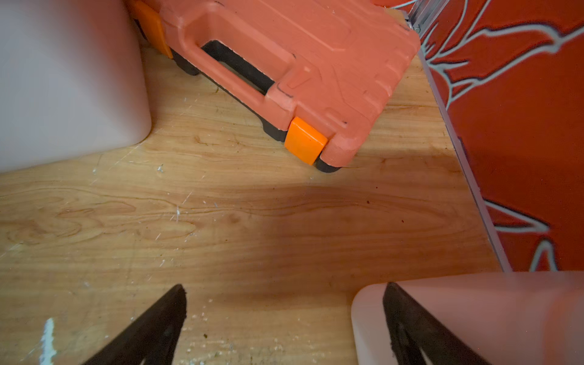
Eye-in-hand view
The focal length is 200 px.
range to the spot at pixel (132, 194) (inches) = 6.8
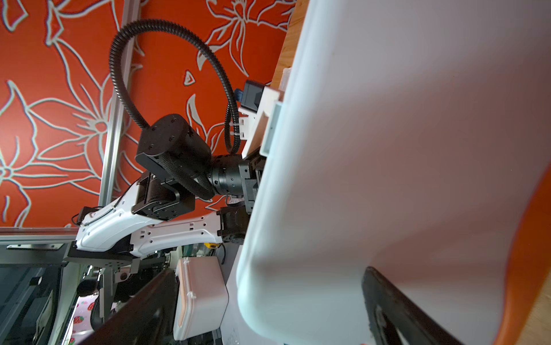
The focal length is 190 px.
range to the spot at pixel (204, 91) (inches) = 25.7
